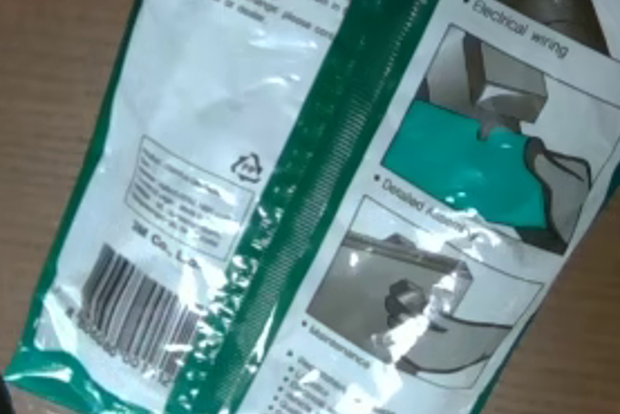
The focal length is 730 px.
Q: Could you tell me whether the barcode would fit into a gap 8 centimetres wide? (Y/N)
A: Y
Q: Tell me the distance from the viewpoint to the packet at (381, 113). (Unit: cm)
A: 17.8
